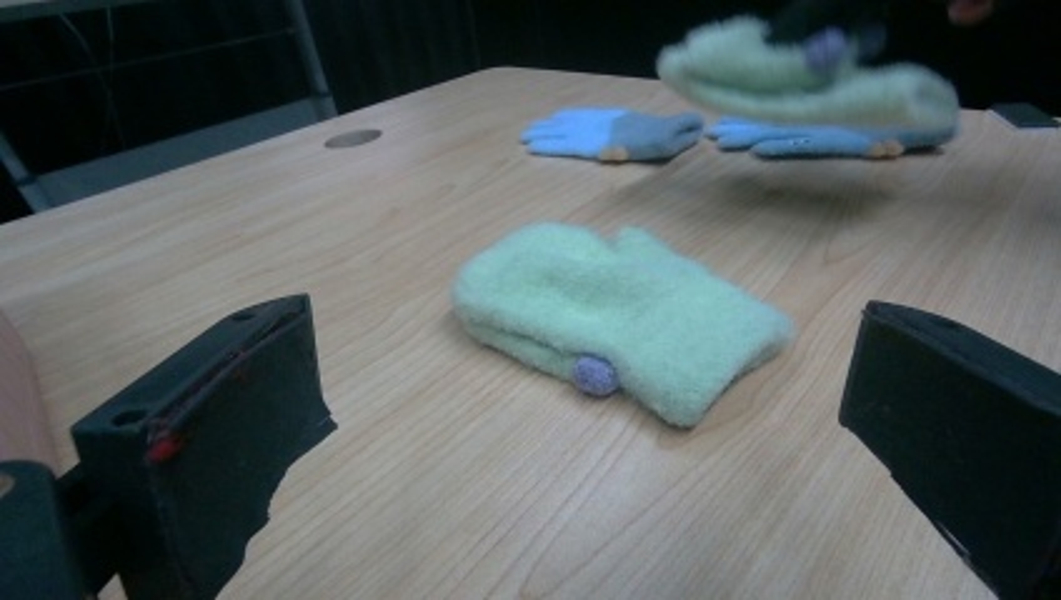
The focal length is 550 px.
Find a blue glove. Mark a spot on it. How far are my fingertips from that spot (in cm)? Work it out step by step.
Where the fingertips would meet: at (576, 336), depth ≈ 11.4 cm
Blue glove: at (601, 133), depth ≈ 37.1 cm
Forward = object depth - fingertip depth = 37.1 - 11.4 = 25.7 cm
Right of the fingertips ≈ 3.9 cm
Down from the fingertips ≈ -12.2 cm
Distance = sqrt(forward^2 + right^2 + down^2) = sqrt(25.7^2 + 3.9^2 + (-12.2)^2) = 28.7 cm
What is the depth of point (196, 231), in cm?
34.0
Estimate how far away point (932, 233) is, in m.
0.243
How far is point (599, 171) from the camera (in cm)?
34.7
